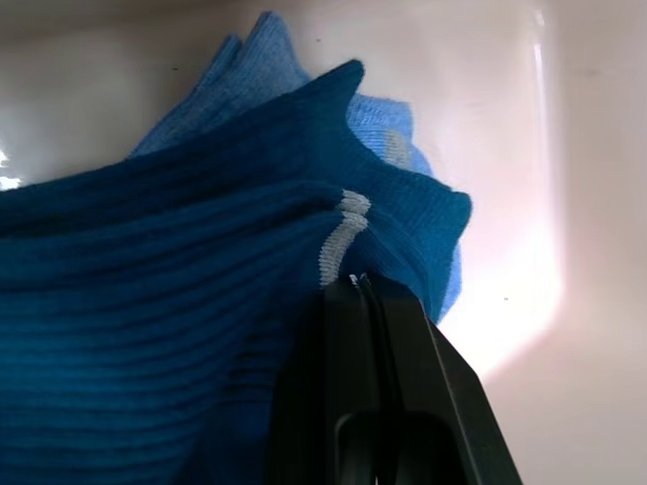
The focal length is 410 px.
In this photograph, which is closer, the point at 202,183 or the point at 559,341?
the point at 202,183

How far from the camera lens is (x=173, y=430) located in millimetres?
77

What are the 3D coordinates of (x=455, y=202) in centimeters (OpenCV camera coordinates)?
(3.9, -1.2, 12.2)

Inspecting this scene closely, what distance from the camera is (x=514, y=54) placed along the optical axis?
6.27 inches

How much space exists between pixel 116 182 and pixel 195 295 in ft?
0.086

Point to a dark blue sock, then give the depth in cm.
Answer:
(196, 340), 7.6 cm

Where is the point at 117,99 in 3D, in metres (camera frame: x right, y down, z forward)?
(-0.047, -0.032, 0.092)

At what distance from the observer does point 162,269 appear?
73mm

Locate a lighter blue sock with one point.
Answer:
(401, 128)

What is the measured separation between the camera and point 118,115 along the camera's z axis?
0.092 metres

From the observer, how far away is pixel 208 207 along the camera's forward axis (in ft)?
0.253

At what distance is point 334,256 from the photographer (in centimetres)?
9.0

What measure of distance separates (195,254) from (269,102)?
3.6 centimetres

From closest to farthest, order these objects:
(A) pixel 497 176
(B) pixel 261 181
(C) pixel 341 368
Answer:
(C) pixel 341 368, (B) pixel 261 181, (A) pixel 497 176

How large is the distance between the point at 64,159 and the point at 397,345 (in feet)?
0.261

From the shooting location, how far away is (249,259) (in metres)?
0.080

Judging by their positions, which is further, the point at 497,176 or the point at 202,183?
the point at 497,176

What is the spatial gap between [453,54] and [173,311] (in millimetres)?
128

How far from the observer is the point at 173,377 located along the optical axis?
0.075 metres
